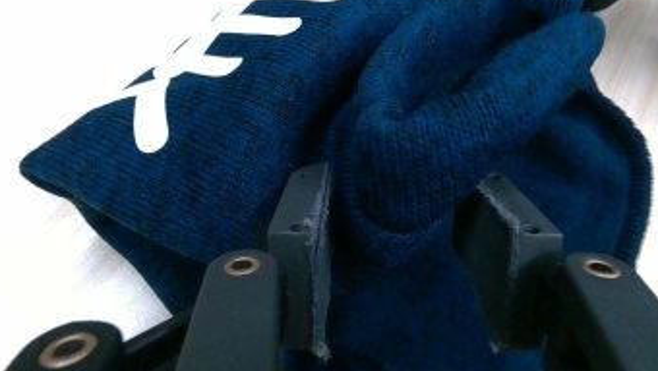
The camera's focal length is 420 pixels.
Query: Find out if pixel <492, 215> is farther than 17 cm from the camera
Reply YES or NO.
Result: NO
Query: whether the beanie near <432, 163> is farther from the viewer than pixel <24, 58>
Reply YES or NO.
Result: NO
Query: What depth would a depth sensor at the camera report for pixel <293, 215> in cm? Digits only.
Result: 8.1
